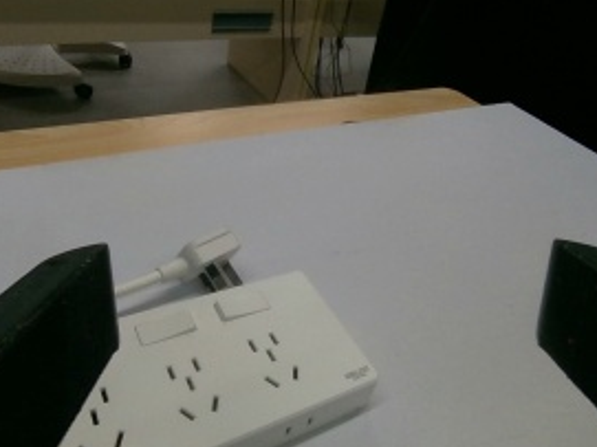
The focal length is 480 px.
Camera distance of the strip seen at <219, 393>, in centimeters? approximately 22.4 cm
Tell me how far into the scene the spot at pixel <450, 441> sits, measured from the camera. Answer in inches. approximately 10.1 in
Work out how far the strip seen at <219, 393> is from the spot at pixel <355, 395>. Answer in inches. approximately 2.8 in
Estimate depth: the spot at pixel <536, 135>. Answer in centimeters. approximately 61.2 cm
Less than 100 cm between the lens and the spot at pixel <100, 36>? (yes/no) no
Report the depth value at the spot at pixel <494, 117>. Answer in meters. approximately 0.631 m
